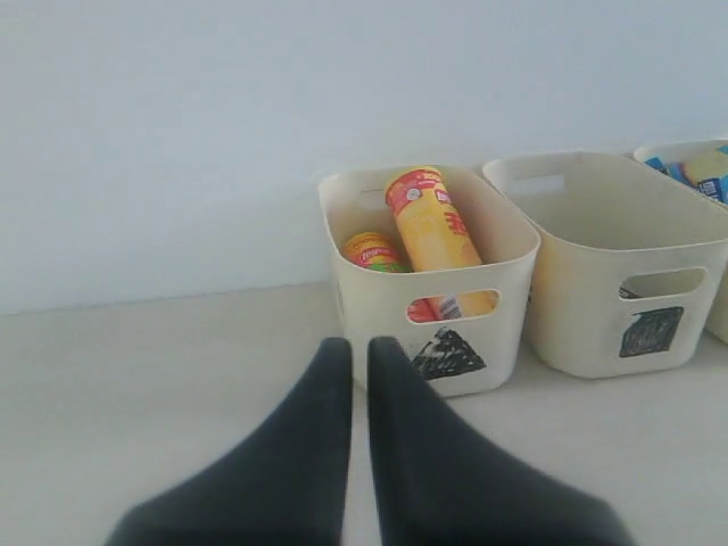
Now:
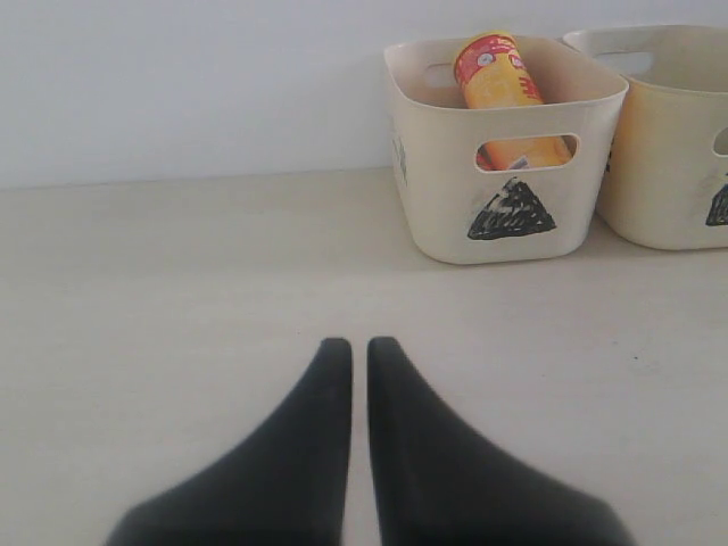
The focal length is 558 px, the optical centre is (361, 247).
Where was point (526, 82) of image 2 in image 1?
[451, 217]
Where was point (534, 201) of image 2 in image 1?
[464, 346]
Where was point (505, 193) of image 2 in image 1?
[437, 340]
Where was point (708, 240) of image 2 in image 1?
[622, 369]
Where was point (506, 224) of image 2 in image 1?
[440, 366]
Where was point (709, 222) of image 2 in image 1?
[621, 354]
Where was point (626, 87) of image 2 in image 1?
[538, 242]
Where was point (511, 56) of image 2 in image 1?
[436, 190]
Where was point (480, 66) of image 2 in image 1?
[409, 200]
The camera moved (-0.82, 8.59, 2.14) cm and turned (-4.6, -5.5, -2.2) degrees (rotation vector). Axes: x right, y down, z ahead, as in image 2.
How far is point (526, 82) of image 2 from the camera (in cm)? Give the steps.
Same point in image 1: (451, 217)
Lens distortion: small
With the camera's turn undone = (451, 217) rotated by (4.6, 5.5, 2.2) degrees = (510, 175)
Parallax in y = 175 - 82 = 93 px
Pixels from centre = 175 - 247 = -72 px
Depth = (focal length × move down - pixels from centre × move ahead) / parallax = (558 × 8.59 - (-72) × 2.14) / 93 = (4793.22 - (-154.08)) / 93 = 4947.3 / 93 = 53.2 cm
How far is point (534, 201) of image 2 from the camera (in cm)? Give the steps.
Same point in image 1: (464, 346)
Lens distortion: small
With the camera's turn undone = (464, 346) rotated by (4.6, 5.5, 2.2) degrees = (516, 307)
Parallax in y = 307 - 201 = 106 px
Pixels from centre = 307 - 247 = 60 px
Depth = (focal length × move down - pixels from centre × move ahead) / parallax = (558 × 8.59 - 60 × 2.14) / 106 = (4793.22 - 128.4) / 106 = 4664.82 / 106 = 44.0 cm
